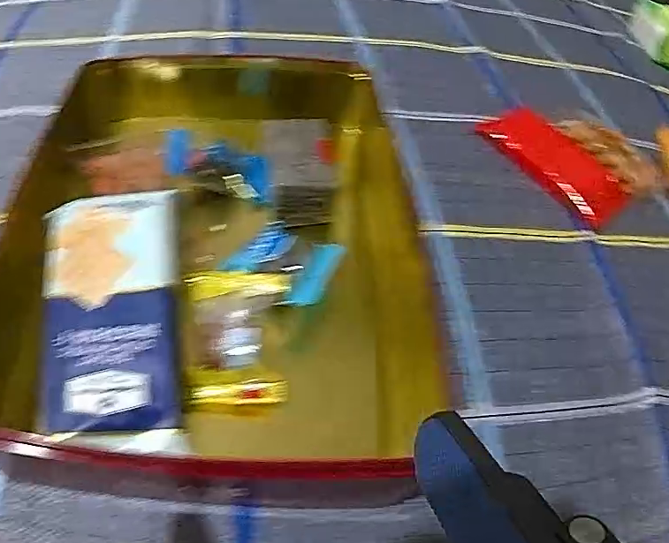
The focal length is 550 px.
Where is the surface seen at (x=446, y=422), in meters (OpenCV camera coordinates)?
(0.024, 0.030, 0.107)

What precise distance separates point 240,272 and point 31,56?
30.8 centimetres

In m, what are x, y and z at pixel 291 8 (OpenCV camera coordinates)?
(-0.030, -0.245, 0.468)

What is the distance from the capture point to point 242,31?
1.398ft

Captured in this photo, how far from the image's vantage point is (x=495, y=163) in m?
0.350

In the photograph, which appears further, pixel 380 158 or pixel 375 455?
pixel 380 158

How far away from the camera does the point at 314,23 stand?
0.449 meters

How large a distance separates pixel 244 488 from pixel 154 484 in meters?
0.032

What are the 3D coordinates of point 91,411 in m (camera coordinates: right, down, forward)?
(-0.088, 0.053, 0.184)

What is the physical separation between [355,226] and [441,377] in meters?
0.128

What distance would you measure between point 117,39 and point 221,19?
94 millimetres

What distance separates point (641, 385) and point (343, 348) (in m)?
0.167

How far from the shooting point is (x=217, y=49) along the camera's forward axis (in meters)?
0.403

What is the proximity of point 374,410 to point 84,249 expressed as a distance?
5.59 inches

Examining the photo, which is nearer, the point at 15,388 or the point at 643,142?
the point at 15,388

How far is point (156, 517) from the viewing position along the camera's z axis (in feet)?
0.604

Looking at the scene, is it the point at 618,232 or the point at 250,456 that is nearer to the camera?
the point at 250,456

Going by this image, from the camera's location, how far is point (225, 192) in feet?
0.960

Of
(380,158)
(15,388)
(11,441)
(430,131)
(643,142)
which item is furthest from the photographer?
(643,142)

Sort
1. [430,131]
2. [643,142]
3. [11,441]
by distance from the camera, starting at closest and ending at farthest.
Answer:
1. [11,441]
2. [430,131]
3. [643,142]

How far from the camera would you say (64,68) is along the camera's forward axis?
368mm

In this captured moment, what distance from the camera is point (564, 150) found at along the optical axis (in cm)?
35.2

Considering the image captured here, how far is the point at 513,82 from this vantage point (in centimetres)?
43.0
